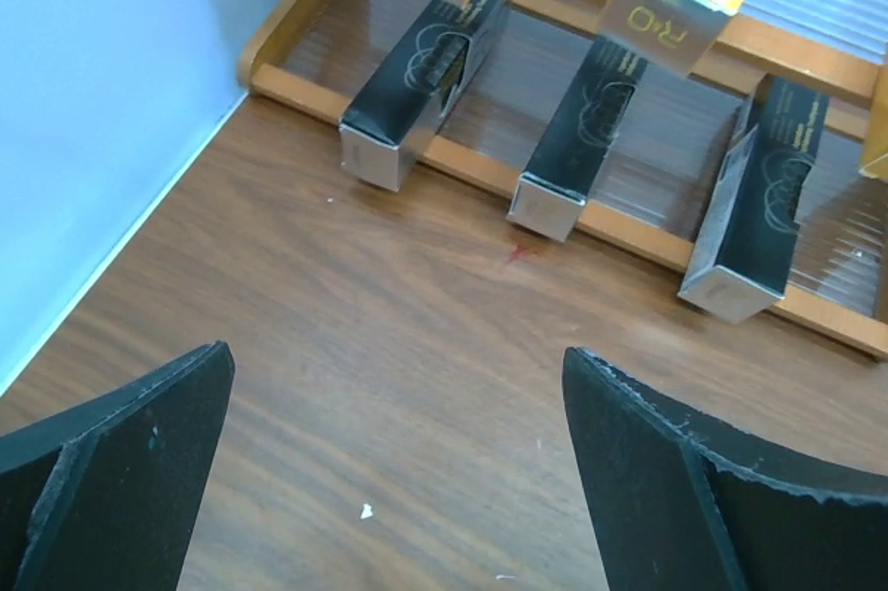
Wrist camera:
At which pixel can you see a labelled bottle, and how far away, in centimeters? not in this picture
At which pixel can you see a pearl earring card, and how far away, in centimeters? not in frame
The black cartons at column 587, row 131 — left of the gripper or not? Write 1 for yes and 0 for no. 0
